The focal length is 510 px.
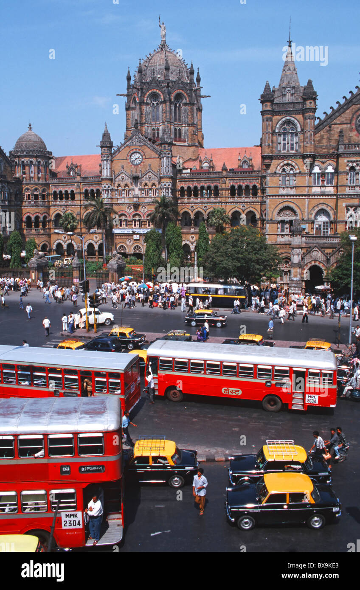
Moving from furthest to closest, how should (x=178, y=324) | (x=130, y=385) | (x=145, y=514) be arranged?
1. (x=178, y=324)
2. (x=130, y=385)
3. (x=145, y=514)

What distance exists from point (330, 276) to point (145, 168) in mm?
35658

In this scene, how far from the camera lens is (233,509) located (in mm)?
12352

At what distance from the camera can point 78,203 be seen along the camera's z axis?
3044 inches

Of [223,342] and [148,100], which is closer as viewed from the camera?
[223,342]

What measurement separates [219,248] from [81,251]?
33328 millimetres

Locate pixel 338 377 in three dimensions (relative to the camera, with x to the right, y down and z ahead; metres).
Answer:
(6.88, 3.57, 22.02)

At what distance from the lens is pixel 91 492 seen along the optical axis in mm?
11898

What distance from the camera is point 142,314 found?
131 feet

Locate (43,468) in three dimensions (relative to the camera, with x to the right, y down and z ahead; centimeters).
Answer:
(-308, 393, 1147)

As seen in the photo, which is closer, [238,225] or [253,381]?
[253,381]

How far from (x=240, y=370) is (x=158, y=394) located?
3672 mm

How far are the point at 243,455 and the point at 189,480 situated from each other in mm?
1783

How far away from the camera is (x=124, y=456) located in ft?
49.3

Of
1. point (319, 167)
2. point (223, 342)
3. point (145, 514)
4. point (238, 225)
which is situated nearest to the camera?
point (145, 514)

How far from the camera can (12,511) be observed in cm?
1127

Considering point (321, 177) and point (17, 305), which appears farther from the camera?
point (321, 177)

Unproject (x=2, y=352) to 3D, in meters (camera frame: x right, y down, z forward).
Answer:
(-7.07, 2.28, 20.19)

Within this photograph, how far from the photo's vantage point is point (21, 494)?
1131cm

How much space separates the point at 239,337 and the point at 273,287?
919 inches

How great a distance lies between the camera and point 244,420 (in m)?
19.4

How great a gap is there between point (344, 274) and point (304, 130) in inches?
876

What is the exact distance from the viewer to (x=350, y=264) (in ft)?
134
